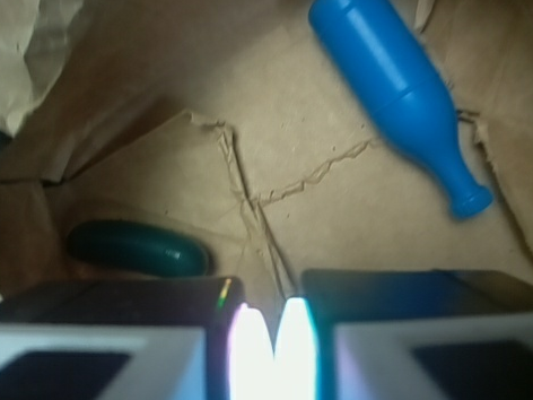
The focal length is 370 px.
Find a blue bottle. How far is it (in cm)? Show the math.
Pixel: (389, 71)
Endpoints: (373, 120), (438, 76)
Apparent size = √((438 - 373)² + (120 - 76)²) = 78 px
Actual size ≈ 3.0 cm
Distance = focal length · actual size / apparent size = 370 · 3.0 / 78 = 14.2 cm
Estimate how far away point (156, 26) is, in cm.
16.2
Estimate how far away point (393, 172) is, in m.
0.17
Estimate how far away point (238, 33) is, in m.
0.18
